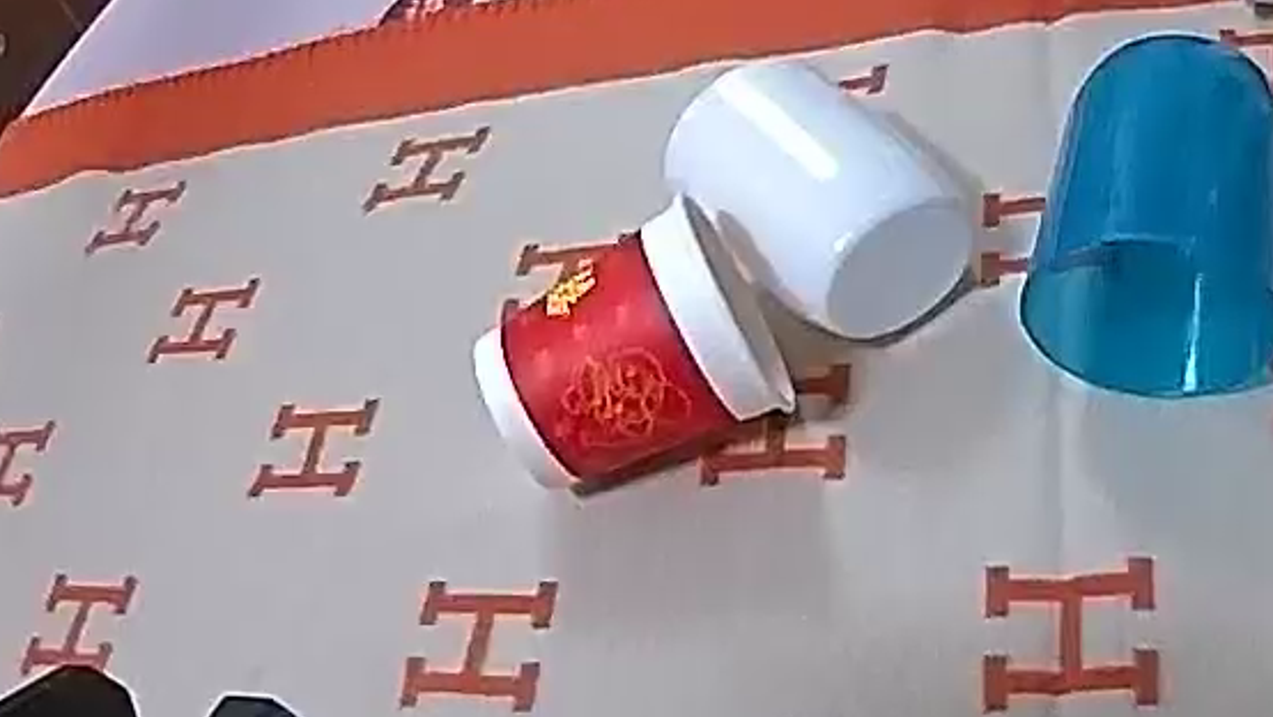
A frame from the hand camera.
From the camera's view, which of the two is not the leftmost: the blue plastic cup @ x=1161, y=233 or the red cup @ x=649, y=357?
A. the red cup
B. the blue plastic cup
B.
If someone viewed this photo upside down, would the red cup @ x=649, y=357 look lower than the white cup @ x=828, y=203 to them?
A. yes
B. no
B.
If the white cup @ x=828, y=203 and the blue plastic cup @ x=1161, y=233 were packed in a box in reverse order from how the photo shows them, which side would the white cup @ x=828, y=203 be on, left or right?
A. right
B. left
A.
